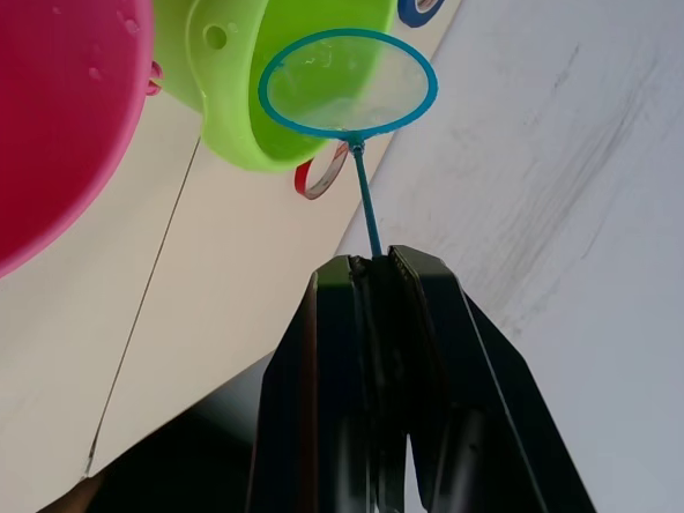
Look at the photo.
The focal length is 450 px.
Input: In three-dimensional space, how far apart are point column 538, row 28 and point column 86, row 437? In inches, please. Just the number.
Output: 24.8
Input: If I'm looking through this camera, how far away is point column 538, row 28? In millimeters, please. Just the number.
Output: 543
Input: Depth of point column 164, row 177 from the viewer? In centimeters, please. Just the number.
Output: 25.0
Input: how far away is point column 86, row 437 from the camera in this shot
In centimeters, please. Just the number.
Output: 33.4
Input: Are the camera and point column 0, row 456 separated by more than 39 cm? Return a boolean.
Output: False
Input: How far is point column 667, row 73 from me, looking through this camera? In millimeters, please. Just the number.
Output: 524
